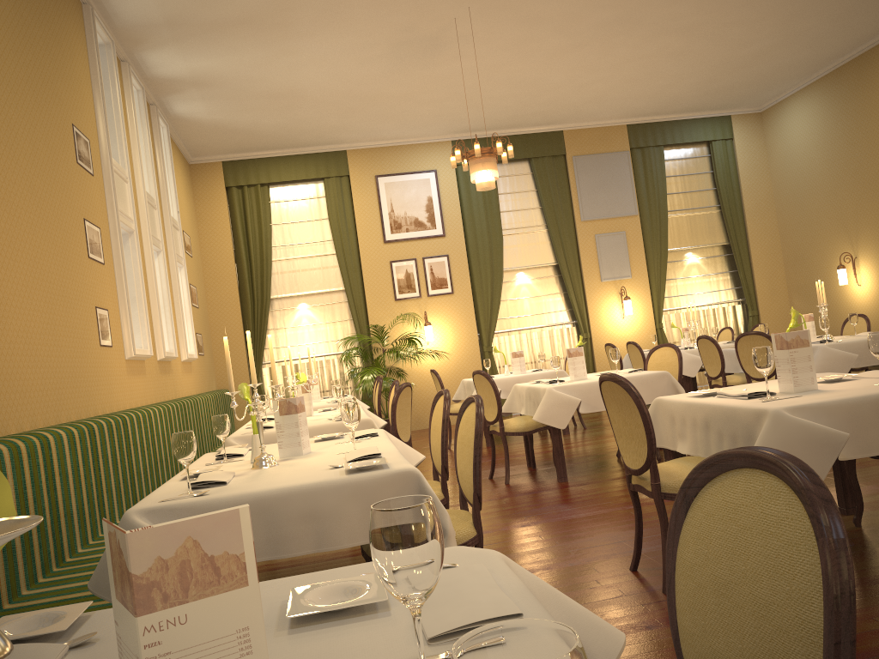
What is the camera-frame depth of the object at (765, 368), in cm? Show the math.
Edges: (761, 346), (769, 400)
True size across the line of sight ≈ 23.9 cm
Apparent size = √((769 − 761)² + (400 − 346)²) = 55 px
Focal length ≈ 760 px
Depth = focal length × true size / apparent size = 760 × 23.9 / 55 = 330.3 cm
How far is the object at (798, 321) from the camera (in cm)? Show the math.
Edges: (791, 306), (791, 331)
True size across the line of sight ≈ 24.6 cm
Apparent size = 331 − 306 = 25 px
Depth = focal length × true size / apparent size = 760 × 24.6 / 25 = 747.8 cm
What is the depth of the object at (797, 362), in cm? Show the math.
Edges: (790, 331), (799, 392)
True size across the line of sight ≈ 27.8 cm
Apparent size = √((799 − 790)² + (392 − 331)²) = 62 px
Depth = focal length × true size / apparent size = 760 × 27.8 / 62 = 340.8 cm
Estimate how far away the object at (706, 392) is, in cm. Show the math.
Edges: (686, 395), (721, 391)
True size across the line of sight ≈ 17.4 cm
Apparent size = √((721 − 686)² + (395 − 391)²) = 35 px
Depth = focal length × true size / apparent size = 760 × 17.4 / 35 = 377.8 cm
